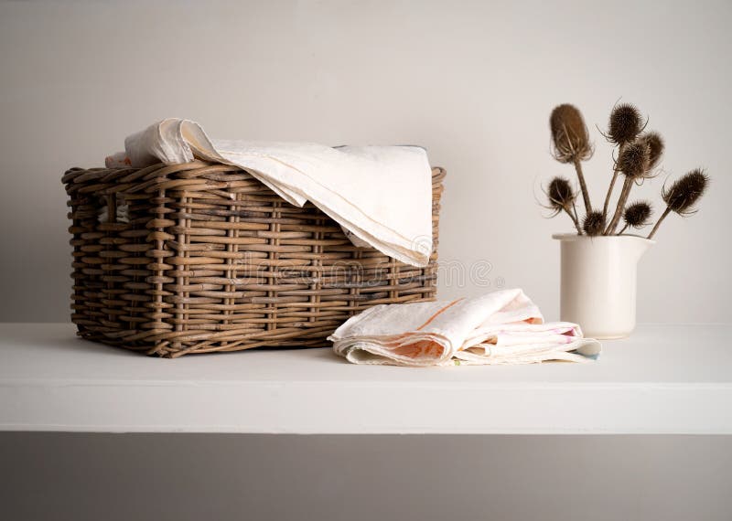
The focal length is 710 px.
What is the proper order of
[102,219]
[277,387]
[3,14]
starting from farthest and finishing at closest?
[3,14]
[102,219]
[277,387]

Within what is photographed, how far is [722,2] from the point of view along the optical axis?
4.19ft

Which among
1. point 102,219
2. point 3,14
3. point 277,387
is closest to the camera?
point 277,387

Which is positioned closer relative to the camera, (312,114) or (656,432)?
(656,432)

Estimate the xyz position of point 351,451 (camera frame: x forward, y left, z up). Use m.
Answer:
(1.25, 0.03, -0.34)

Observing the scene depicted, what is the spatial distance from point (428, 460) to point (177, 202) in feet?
2.39

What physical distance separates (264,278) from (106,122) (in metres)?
0.63

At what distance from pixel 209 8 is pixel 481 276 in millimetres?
681

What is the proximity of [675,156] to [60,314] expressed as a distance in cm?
115

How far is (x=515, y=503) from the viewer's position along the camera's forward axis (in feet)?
4.09

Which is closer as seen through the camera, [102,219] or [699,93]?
[102,219]

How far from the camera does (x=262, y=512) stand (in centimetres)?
123

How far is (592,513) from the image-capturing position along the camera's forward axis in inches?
49.1

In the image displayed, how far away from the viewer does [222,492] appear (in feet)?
4.05

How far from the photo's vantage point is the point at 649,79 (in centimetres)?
128

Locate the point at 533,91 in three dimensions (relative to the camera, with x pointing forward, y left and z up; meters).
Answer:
(1.28, -0.30, 0.31)

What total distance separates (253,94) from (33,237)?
460mm

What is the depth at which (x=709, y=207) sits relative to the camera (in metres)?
1.29

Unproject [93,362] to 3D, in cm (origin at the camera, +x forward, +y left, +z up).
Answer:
(72, 28, -10)

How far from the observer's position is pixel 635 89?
1.29 metres

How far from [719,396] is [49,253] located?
3.51 feet

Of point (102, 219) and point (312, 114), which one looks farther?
point (312, 114)

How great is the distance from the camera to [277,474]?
4.07ft
